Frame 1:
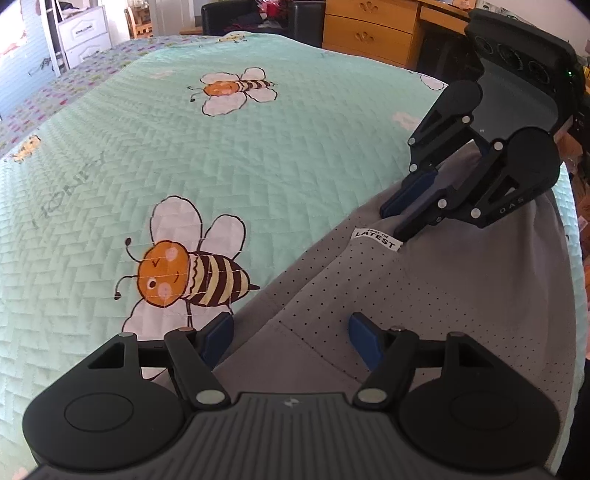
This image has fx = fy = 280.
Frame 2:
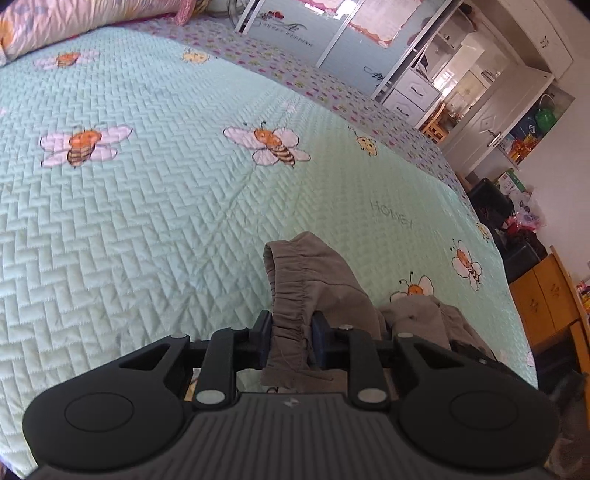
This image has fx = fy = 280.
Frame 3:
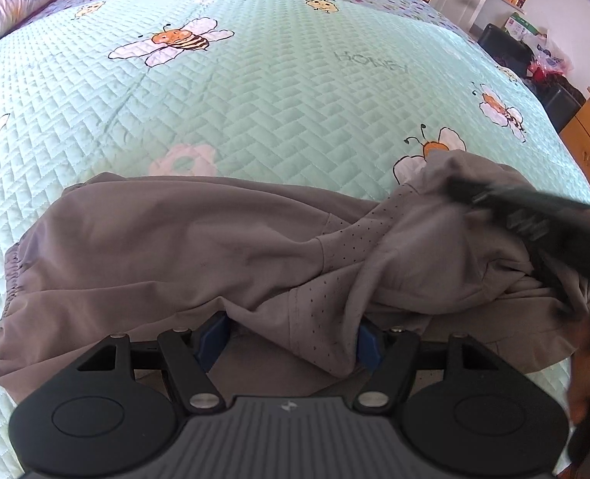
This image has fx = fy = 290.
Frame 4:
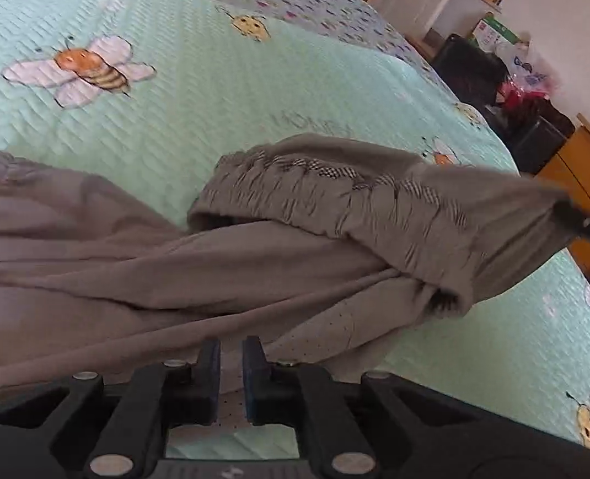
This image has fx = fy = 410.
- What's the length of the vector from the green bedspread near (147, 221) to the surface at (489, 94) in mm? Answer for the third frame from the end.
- 3577 mm
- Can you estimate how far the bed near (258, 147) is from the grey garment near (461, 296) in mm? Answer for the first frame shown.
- 230 mm
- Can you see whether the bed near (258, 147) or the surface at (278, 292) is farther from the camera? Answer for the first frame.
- The bed near (258, 147)
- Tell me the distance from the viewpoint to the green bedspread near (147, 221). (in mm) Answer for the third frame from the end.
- 277 mm
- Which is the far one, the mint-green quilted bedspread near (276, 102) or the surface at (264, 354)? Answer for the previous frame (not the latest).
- The mint-green quilted bedspread near (276, 102)
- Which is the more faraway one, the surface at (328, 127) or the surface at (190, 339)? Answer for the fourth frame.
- The surface at (328, 127)
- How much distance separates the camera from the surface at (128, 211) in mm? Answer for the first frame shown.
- 216 mm
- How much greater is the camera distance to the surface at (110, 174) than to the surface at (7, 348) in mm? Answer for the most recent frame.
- 133 mm
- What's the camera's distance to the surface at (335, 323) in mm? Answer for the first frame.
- 149 mm
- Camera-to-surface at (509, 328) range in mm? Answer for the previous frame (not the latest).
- 153 mm
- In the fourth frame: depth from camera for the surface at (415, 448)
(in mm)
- 66 mm
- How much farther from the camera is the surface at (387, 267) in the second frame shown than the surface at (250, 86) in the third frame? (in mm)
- 167 mm
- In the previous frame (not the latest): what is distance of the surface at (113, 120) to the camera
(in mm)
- 216 mm
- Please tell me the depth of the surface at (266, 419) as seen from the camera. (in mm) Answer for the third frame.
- 54 mm
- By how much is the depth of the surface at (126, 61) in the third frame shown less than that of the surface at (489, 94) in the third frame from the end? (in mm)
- 1894 mm
